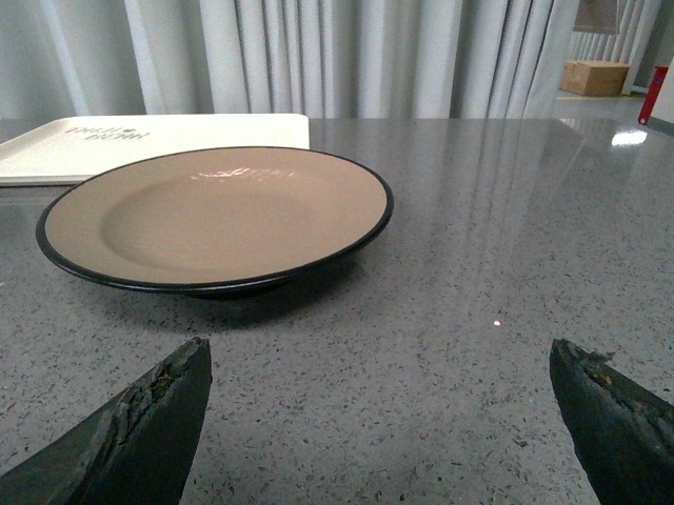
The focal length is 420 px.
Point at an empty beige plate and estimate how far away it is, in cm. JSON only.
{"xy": [210, 216], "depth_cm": 33.0}
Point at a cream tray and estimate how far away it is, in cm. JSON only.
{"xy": [147, 142], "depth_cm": 56.7}
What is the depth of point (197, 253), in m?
0.291
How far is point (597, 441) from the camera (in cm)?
8.3
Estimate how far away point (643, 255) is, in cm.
31.3
